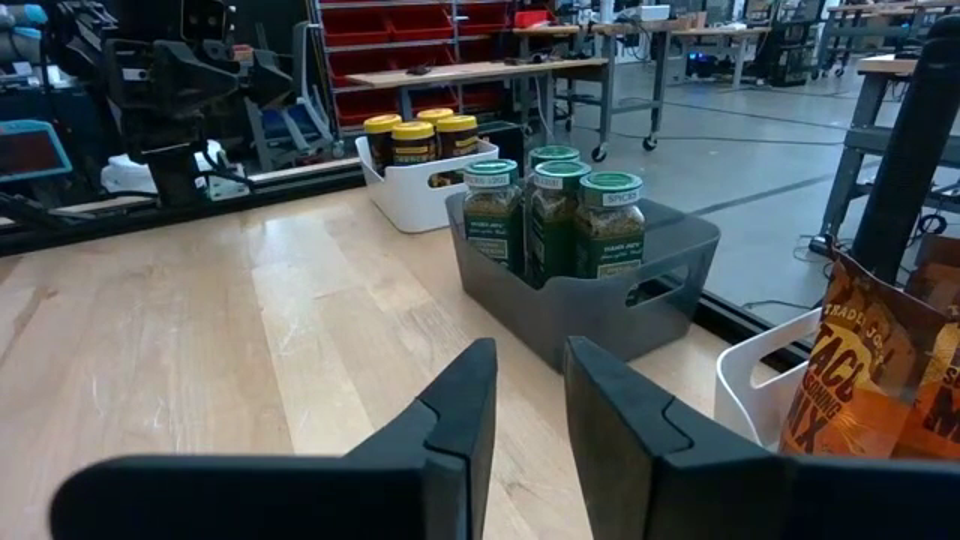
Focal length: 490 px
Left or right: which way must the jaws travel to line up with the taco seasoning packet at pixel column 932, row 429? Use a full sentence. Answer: Horizontally, the taco seasoning packet at pixel column 932, row 429 is offset from the gripper to the right.
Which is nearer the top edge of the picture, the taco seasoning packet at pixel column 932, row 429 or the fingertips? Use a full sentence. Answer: The fingertips are nearer the top of the picture than the taco seasoning packet at pixel column 932, row 429.
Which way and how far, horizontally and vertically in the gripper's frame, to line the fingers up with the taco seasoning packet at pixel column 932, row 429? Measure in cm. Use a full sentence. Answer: Move the gripper 15.0 centimeters to the right and 5.7 centimeters down.
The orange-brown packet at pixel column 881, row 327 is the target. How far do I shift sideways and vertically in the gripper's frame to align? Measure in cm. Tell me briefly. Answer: Move 14.1 centimeters to the right and 2.8 centimeters down.
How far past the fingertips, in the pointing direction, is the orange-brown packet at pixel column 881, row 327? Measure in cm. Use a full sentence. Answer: The gripper's remaining advance to be level with the orange-brown packet at pixel column 881, row 327 is 6.8 centimeters.
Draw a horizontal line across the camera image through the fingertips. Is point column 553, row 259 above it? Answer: Yes.
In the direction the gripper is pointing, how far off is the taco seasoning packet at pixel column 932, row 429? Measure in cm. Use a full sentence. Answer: Projected onto the approach axis, the distance from the fingertips to the taco seasoning packet at pixel column 932, row 429 comes to 4.6 centimeters.
